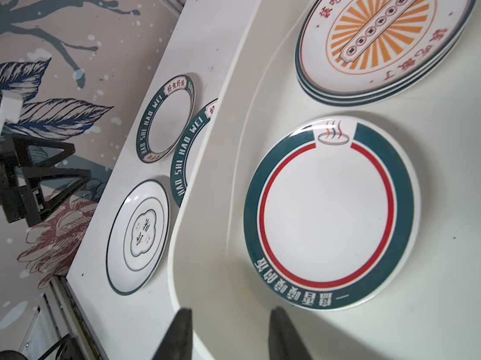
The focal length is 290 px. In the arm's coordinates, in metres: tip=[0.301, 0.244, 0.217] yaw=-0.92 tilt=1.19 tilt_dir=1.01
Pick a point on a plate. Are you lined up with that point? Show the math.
Plate: at (333, 199)
Where the gripper would land if it went straight down: (400, 339)
Offset right in the picture ≈ -0.025 m
Offset up in the picture ≈ 0.114 m
Picture right, in the arm's axes = (cos(yaw), sin(yaw)) = (cos(-0.92), sin(-0.92)) = (0.606, -0.796)
Picture up, in the arm's axes = (-sin(yaw), cos(yaw)) = (0.796, 0.606)
Move = offset right * picture right + offset up * picture up = -0.025 * (0.606, -0.796) + 0.114 * (0.796, 0.606) = (0.076, 0.089) m
New position = tip + move = (0.301, 0.244) + (0.076, 0.089) = (0.377, 0.333) m
Distance to move = sqrt(0.076^2 + 0.089^2) = 0.117 m
Lined up (within 0.02 m)? 0.117 >= 0.02, so no
